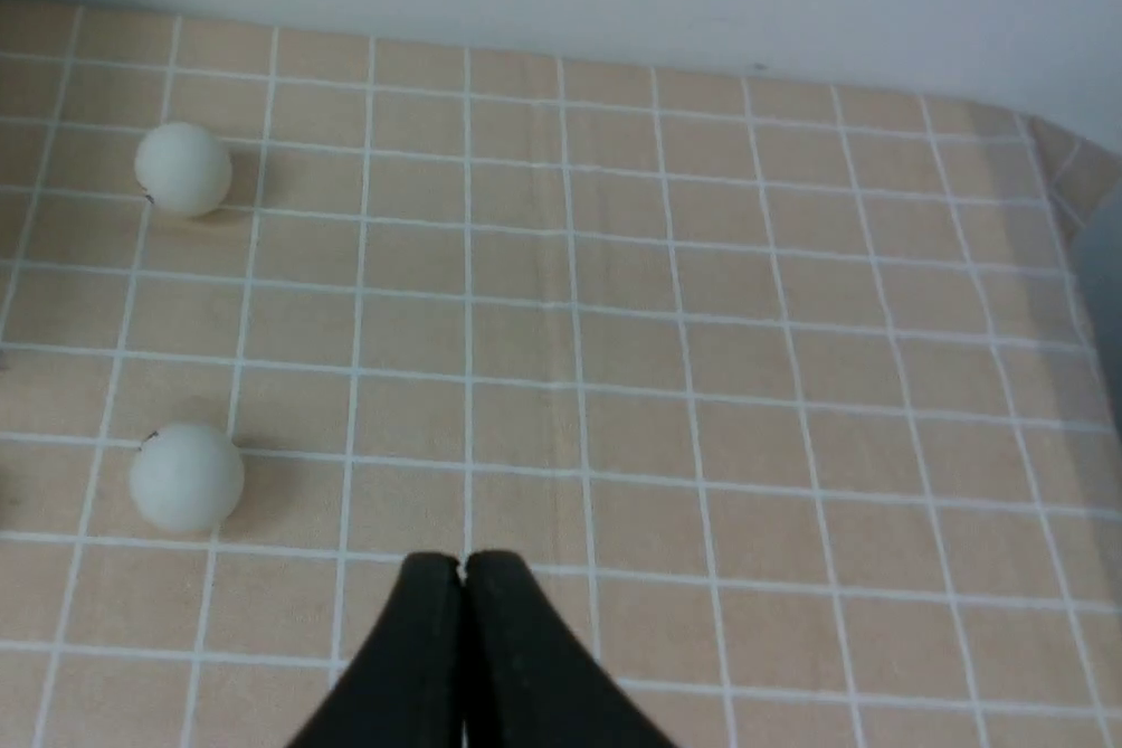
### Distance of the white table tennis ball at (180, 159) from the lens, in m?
The white table tennis ball at (180, 159) sits about 0.424 m away.

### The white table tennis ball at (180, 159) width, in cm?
Around 4.0 cm across.

